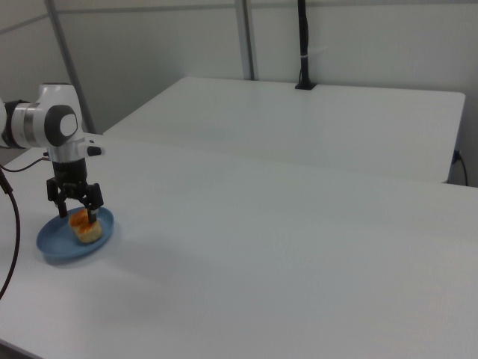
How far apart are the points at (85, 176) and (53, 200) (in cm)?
12.3
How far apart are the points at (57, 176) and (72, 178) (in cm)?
3.5
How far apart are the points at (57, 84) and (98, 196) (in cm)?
28.3
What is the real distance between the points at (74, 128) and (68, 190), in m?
0.192
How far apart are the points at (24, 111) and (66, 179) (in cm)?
20.3
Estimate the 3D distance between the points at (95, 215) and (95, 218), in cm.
1.0
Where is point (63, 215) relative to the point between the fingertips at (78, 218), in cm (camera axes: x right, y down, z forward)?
-4.1, -0.7, 1.1
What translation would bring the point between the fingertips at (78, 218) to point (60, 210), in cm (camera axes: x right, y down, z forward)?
-4.4, -2.1, -0.1
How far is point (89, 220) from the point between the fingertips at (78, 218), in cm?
5.0
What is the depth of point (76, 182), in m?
1.113
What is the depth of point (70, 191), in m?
1.119
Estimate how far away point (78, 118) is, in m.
1.065
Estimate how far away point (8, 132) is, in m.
0.951
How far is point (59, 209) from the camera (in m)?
1.170
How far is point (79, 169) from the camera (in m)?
1.099
